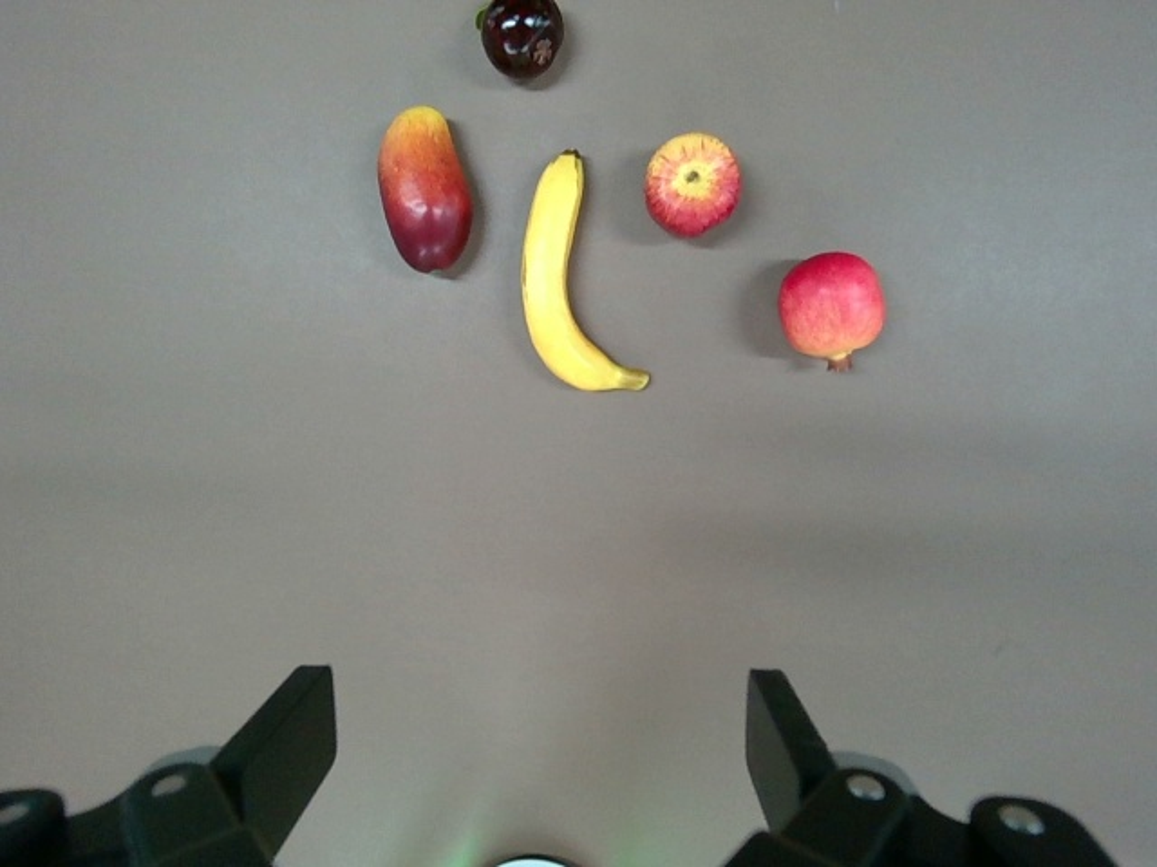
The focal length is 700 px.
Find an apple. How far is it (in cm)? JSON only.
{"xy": [693, 188], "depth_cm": 49.3}
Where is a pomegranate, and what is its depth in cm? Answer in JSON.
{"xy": [828, 297], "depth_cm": 49.5}
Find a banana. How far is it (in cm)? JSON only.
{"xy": [568, 353], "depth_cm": 55.1}
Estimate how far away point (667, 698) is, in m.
0.633
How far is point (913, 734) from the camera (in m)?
0.622
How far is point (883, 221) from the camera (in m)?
0.547
